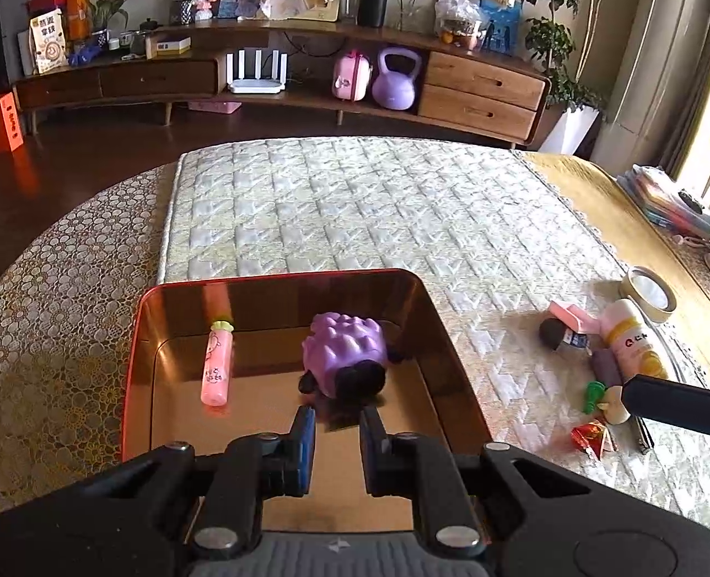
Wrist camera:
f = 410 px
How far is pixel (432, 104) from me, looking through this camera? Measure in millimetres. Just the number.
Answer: 1562
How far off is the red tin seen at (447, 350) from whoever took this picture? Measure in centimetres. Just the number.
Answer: 23.8
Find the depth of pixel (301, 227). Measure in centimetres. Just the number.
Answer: 40.4
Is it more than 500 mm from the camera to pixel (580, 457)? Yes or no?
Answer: no
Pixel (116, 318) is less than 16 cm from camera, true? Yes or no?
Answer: no
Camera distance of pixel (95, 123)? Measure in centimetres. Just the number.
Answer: 166.1
